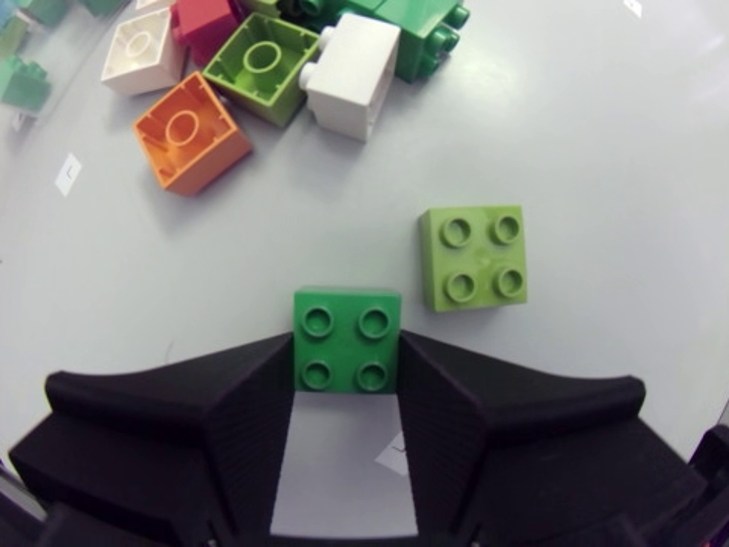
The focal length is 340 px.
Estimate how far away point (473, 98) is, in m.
0.119
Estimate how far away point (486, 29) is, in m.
0.120
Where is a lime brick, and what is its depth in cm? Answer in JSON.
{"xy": [474, 257], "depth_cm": 9.8}
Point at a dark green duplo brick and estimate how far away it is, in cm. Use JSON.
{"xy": [347, 338], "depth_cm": 10.2}
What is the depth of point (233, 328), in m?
0.121
